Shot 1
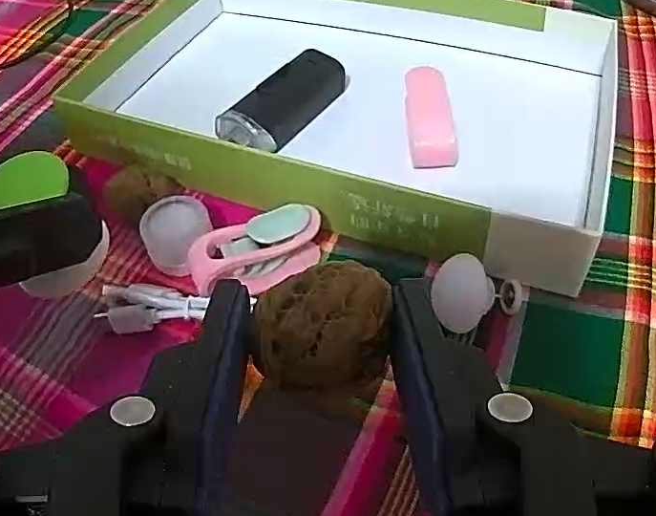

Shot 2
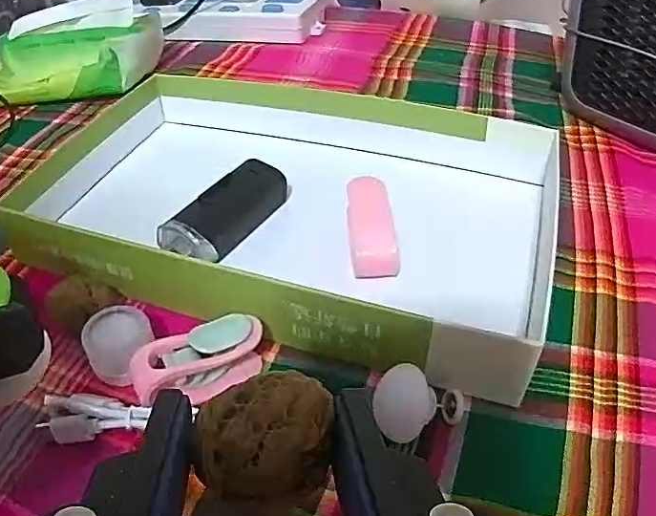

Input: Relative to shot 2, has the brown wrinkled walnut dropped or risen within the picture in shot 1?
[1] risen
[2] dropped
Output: 1
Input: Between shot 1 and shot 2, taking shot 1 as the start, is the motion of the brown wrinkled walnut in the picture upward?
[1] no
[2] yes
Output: 1
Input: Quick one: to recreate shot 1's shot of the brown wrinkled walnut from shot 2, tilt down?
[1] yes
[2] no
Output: 1
